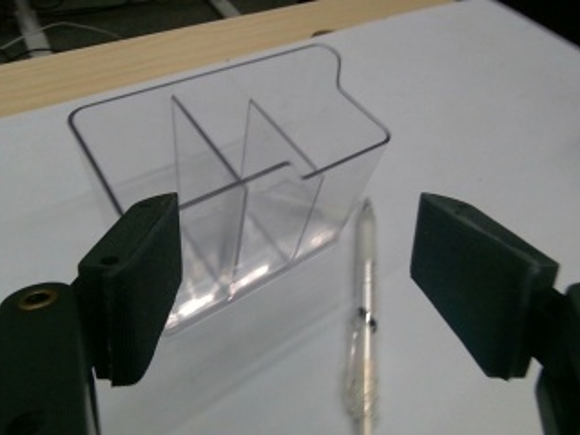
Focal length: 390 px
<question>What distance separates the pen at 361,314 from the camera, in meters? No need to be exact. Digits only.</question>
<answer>0.23</answer>
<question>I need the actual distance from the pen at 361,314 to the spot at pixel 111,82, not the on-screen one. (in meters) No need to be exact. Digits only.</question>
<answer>0.29</answer>
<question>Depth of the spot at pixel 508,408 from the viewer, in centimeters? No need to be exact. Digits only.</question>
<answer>21</answer>
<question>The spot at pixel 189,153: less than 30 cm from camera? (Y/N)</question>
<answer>Y</answer>
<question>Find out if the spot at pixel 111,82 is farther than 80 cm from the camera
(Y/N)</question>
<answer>N</answer>
